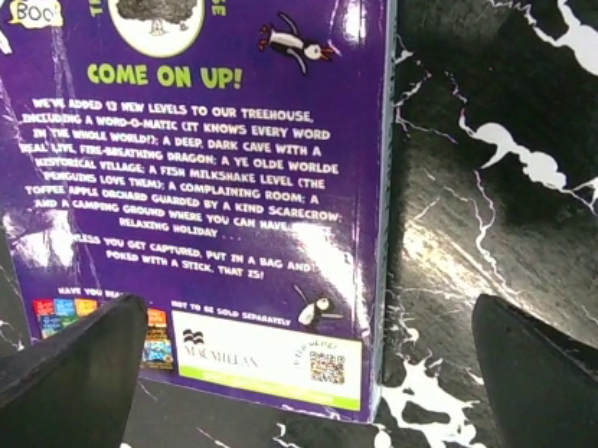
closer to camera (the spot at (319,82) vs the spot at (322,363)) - The spot at (319,82).
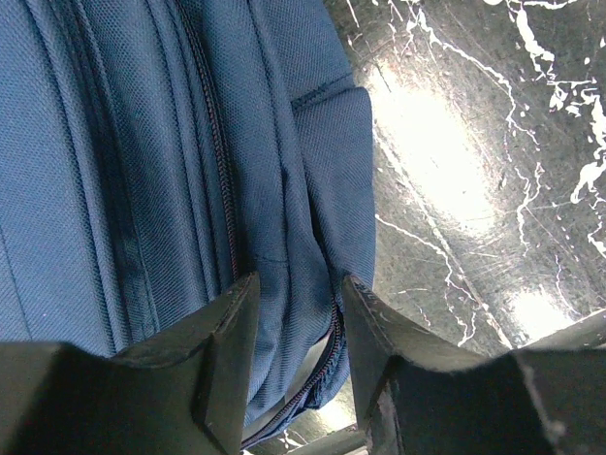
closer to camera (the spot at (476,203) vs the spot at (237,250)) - The spot at (237,250).
